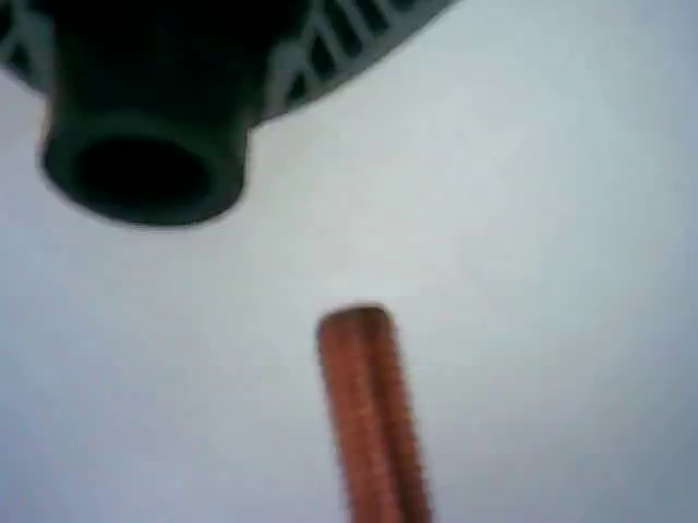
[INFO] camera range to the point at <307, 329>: 9.8in
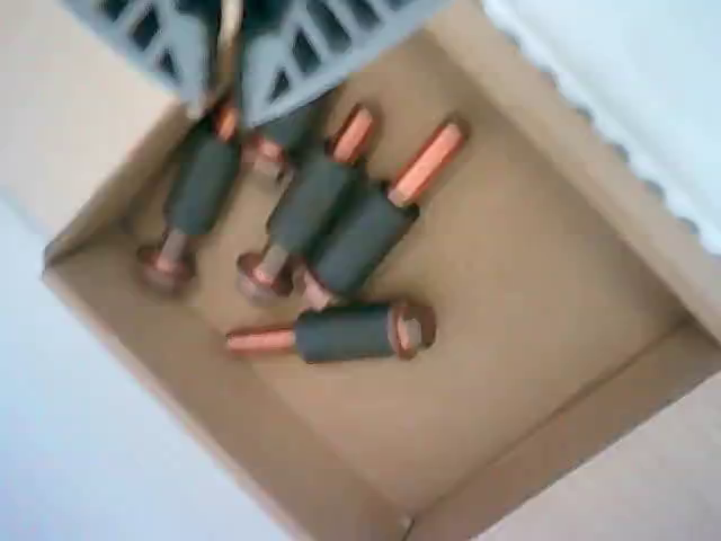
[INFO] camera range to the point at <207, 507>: 11.1in
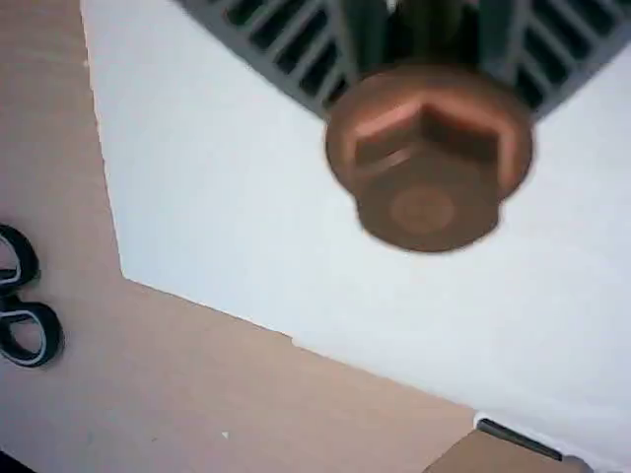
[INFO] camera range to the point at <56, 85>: 9.3in
